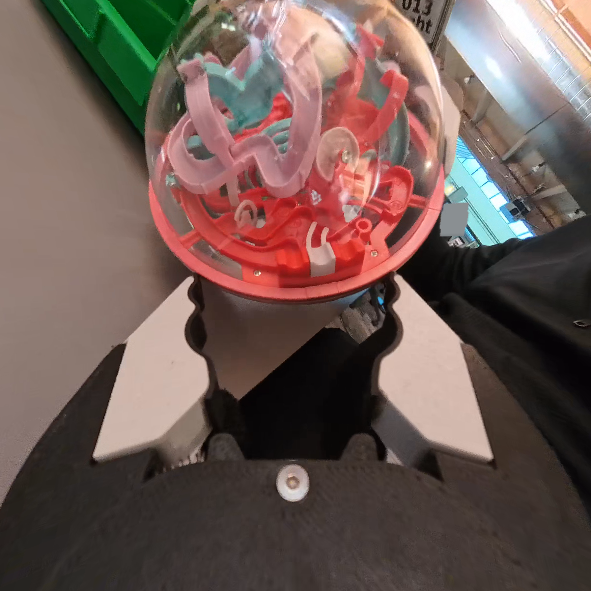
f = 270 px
Question: Give an estimate of the distance between point (128, 70) and point (438, 9).
Options: 23.5 cm | 43.4 cm
Answer: 23.5 cm

Question: Point (438, 9) nearer to the lens than point (460, 71)?
Options: No | Yes
Answer: Yes

Question: From this vantage point, how far off is point (191, 443)?
Options: 6.7 cm | 4.0 cm
Answer: 6.7 cm

Question: Point (128, 70) or point (140, 316): which one is farther away from the camera?
Options: point (128, 70) | point (140, 316)
Answer: point (128, 70)

